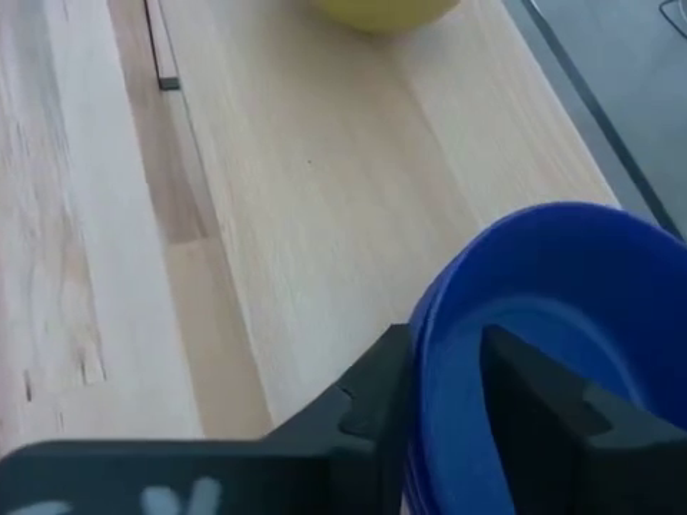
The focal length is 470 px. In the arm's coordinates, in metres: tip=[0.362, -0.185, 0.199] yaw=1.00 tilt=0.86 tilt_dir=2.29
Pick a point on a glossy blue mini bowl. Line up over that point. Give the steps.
Glossy blue mini bowl: at (614, 329)
Where the gripper would land: (312, 432)
Offset right in the picture ≈ 0.069 m
Offset up in the picture ≈ 0.015 m
Picture right, in the arm's axes = (cos(yaw), sin(yaw)) = (cos(1.00), sin(1.00)) = (0.540, 0.841)
Picture up, in the arm's axes = (-sin(yaw), cos(yaw)) = (-0.841, 0.540)
Move = offset right × picture right + offset up × picture up = 0.069 × (0.540, 0.841) + 0.015 × (-0.841, 0.540) = (0.025, 0.066) m
New position = tip + move = (0.362, -0.185) + (0.025, 0.066) = (0.387, -0.119) m
Length of the move = √(0.025² + 0.066²) = 0.071 m
Lined up already (within 0.02 m)? 0.071 ≥ 0.02, so no
